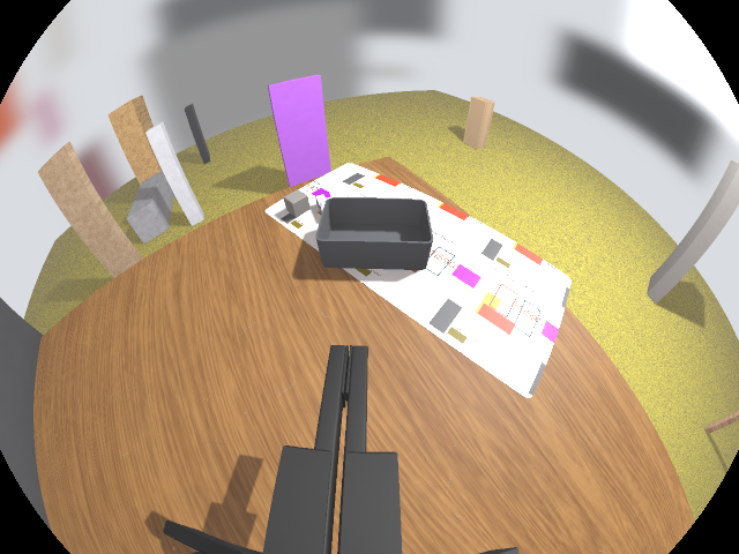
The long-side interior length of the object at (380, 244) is 5.8in.
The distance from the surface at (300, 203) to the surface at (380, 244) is 7.4in.
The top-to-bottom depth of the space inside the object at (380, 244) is 2.0in.
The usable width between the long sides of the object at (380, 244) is 3.6in.
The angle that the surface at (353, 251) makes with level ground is 90 degrees.
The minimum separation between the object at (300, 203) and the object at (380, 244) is 2.5in.
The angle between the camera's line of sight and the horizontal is 53 degrees.
